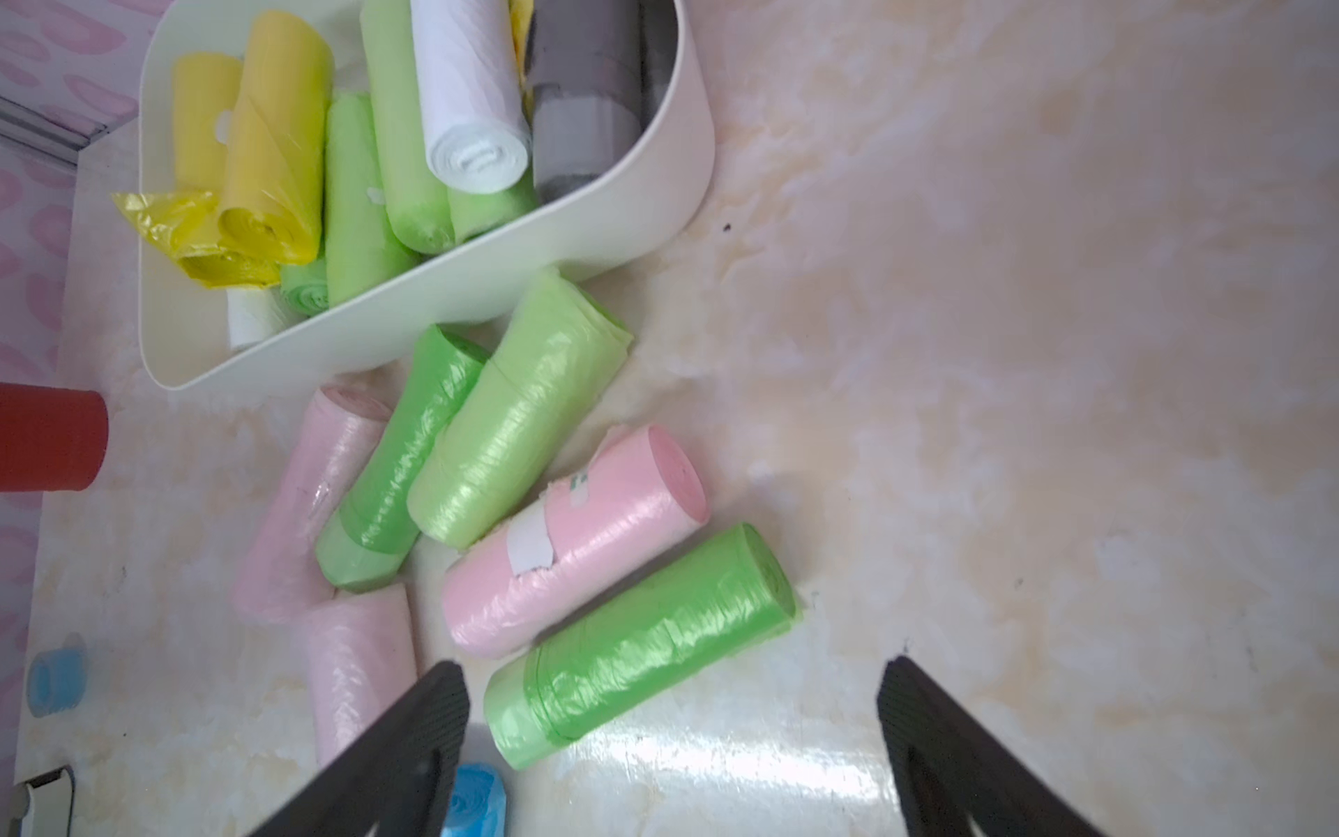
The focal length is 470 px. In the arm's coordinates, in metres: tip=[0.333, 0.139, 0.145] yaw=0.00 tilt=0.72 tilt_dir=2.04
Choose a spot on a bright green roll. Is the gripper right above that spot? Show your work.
Bright green roll: pixel (642, 640)
Spot straight below the gripper: (755, 601)
Offset right in the picture ≈ -0.048 m
Offset up in the picture ≈ -0.018 m
Picture right, in the arm's axes = (cos(yaw), sin(yaw)) = (cos(0.00), sin(0.00)) = (1.000, 0.000)
Picture up, in the arm's axes = (-sin(yaw), cos(yaw)) = (0.000, 1.000)
Move = offset right × picture right + offset up × picture up = -0.048 × (1.000, 0.000) + (-0.018) × (0.000, 1.000) = (-0.048, -0.018) m
Target = tip + move = (0.333, 0.139) + (-0.048, -0.018) = (0.285, 0.121) m
Distance to move = √((-0.048)² + (-0.018)²) = 0.051 m
Lined up (within 0.02 m)? 0.051 ≥ 0.02, so no
